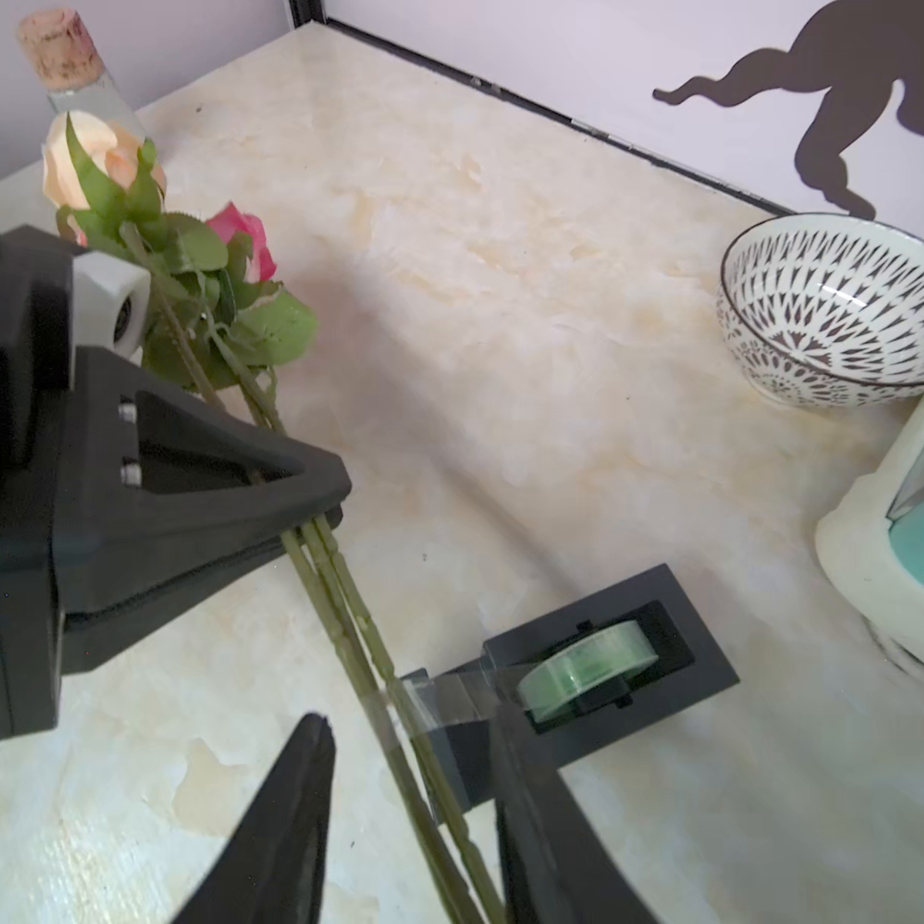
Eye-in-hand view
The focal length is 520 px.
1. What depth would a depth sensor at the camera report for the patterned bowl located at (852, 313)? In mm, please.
296mm.
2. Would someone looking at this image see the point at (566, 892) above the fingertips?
No.
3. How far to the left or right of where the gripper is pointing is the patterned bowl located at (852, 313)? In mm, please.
From here, 252mm to the right.
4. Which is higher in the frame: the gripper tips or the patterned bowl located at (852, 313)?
In the frame, the patterned bowl located at (852, 313) appears higher than the gripper tips.
